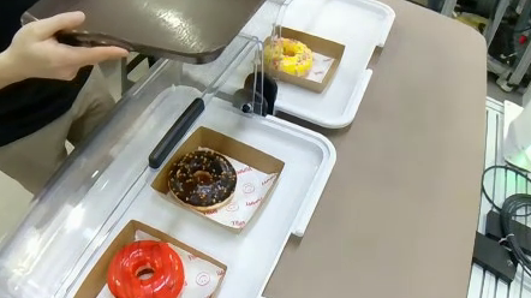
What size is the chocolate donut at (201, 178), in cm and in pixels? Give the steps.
Actual size ≈ 9.5 cm
Edges: (173, 164), (233, 194)
Size in pixels = sqrt((233 - 173)^2 + (194 - 164)^2) = 67 px
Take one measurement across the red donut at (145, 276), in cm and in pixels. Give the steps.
Actual size ≈ 8.9 cm
Edges: (108, 276), (183, 276)
Size in pixels = 183 - 108 = 75 px
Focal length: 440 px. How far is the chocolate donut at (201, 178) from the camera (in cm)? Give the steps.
Depth = focal length * actual size / size in pixels = 440 * 9.5 / 67 = 62.4 cm
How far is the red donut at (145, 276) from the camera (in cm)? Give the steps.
Depth = focal length * actual size / size in pixels = 440 * 8.9 / 75 = 52.2 cm
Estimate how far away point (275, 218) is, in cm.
58.7
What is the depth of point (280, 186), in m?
0.616
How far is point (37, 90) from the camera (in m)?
0.699
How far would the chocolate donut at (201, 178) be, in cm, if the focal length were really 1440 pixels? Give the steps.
Depth = focal length * actual size / size in pixels = 1440 * 9.5 / 67 = 204.2 cm
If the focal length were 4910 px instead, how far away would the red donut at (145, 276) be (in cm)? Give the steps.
Depth = focal length * actual size / size in pixels = 4910 * 8.9 / 75 = 582.7 cm
